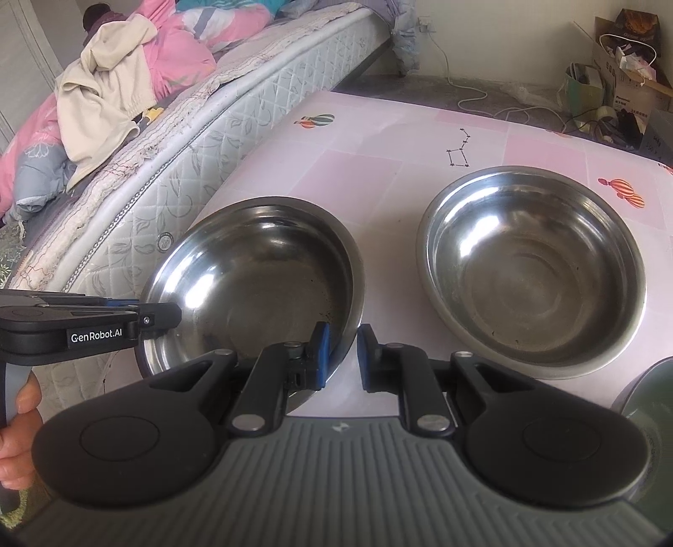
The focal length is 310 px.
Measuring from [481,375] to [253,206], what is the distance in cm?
18.2

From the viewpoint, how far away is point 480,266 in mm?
218

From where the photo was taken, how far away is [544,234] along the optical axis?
0.21m

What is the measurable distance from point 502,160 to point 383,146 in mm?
138

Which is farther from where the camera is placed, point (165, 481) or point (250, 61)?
point (250, 61)

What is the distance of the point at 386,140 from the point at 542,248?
0.739 feet

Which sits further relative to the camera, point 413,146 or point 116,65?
point 116,65

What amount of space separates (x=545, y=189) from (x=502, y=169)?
39 mm

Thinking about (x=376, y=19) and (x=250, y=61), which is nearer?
(x=250, y=61)

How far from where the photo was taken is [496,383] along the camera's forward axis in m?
0.07

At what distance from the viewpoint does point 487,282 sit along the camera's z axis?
21.2 centimetres

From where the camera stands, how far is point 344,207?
30.2 cm

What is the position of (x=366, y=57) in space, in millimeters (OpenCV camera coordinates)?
(109, -829, 1118)

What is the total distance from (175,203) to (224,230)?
0.45m

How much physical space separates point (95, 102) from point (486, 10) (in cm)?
161.0

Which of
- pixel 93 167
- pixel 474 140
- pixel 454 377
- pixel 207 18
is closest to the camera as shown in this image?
pixel 454 377

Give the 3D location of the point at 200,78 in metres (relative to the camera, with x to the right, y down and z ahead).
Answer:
(-0.386, -0.490, 0.703)

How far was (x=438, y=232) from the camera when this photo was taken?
0.21 metres

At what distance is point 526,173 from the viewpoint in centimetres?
21.3

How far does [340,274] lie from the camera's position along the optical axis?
0.613 feet

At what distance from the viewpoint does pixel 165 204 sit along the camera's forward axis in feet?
1.81

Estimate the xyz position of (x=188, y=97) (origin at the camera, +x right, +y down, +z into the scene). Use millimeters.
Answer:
(-323, -339, 550)

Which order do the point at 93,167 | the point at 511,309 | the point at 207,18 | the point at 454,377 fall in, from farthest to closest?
the point at 207,18 → the point at 93,167 → the point at 511,309 → the point at 454,377
